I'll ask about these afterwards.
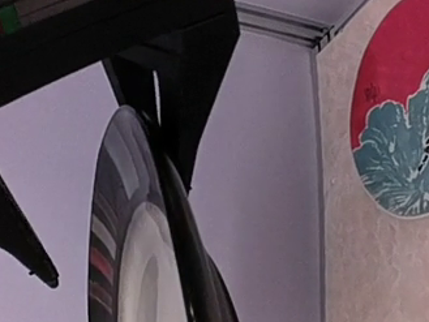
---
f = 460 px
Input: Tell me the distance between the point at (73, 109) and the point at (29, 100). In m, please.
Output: 0.058 metres.
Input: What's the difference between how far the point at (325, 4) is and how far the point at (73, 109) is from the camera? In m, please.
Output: 0.088 metres.
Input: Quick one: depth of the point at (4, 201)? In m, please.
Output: 0.115 metres.
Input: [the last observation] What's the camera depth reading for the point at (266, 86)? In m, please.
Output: 0.652 metres.
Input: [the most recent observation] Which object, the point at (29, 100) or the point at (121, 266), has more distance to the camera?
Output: The point at (29, 100).
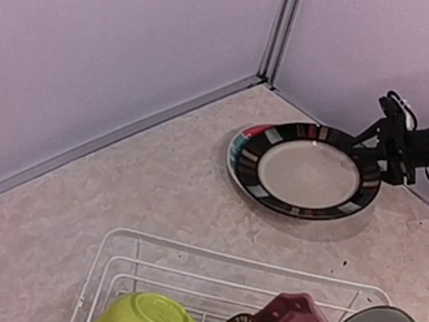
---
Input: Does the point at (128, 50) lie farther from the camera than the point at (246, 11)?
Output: No.
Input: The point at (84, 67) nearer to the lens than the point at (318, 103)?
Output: Yes.
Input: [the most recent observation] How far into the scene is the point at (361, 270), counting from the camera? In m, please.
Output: 0.623 metres.
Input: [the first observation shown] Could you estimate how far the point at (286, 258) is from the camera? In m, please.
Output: 0.573 metres.
